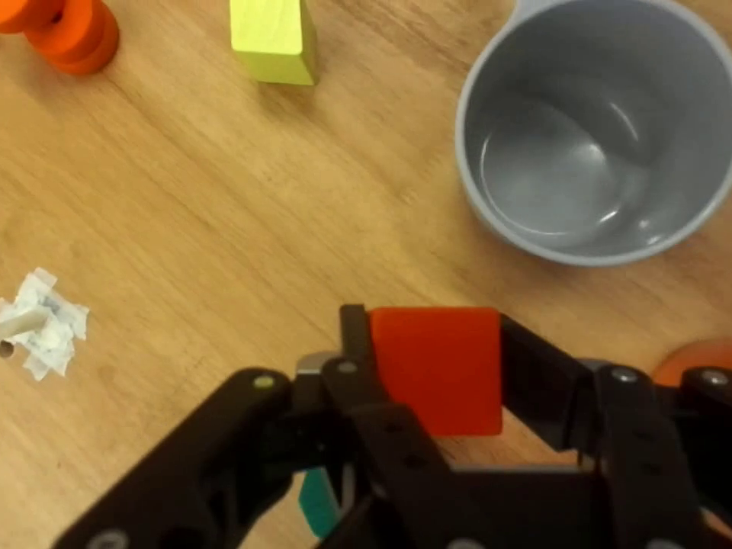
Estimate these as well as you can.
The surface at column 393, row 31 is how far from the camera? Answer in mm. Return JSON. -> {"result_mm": 246}
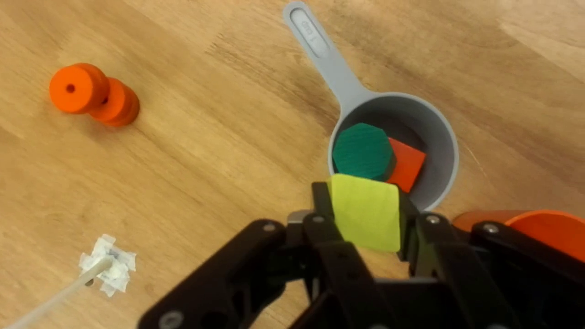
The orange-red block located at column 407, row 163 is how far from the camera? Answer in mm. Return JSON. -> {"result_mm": 246}
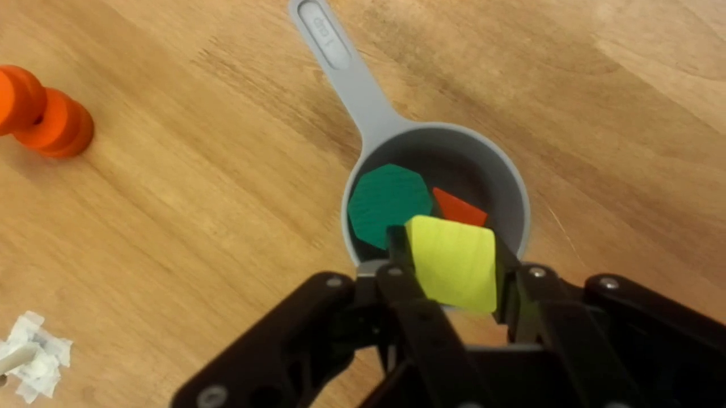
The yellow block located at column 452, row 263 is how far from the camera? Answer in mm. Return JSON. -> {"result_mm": 142}
